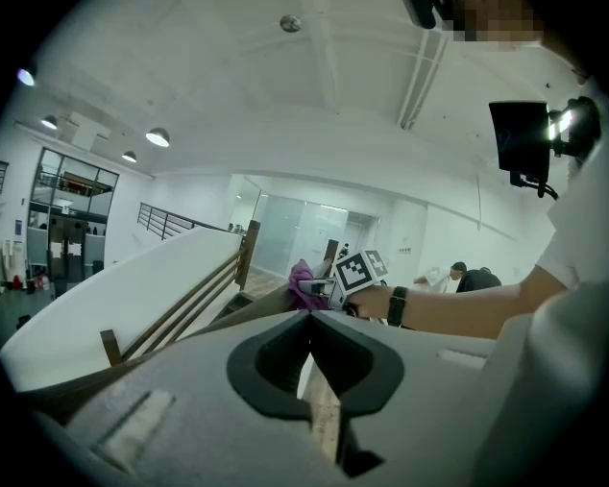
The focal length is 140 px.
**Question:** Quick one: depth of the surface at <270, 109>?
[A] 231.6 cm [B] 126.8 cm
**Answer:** A

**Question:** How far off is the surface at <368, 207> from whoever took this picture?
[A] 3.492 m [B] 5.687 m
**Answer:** A

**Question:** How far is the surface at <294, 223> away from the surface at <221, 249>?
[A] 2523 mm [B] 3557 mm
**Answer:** A

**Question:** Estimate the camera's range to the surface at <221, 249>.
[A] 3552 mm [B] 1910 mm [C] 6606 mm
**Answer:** B

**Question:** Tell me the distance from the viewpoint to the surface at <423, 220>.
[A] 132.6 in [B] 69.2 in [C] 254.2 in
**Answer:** B

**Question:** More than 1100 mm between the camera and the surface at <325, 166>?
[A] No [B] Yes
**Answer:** B

